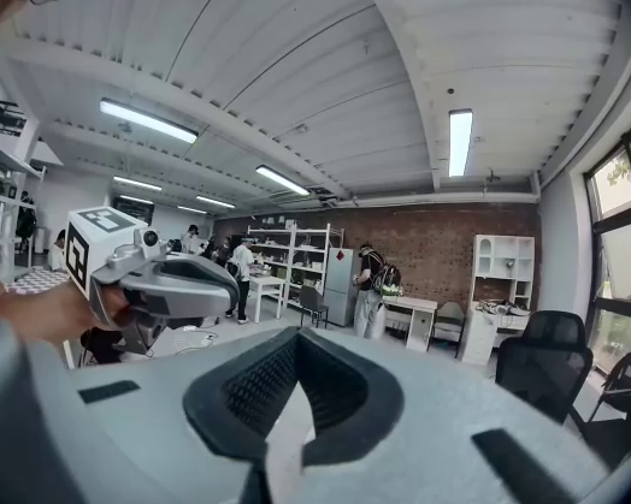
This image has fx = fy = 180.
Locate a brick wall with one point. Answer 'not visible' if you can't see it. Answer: (441, 250)
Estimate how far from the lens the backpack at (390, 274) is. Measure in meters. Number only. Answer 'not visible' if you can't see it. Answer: 2.34
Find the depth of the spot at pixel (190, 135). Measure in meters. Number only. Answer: 1.57
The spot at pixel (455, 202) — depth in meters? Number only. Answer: 2.83
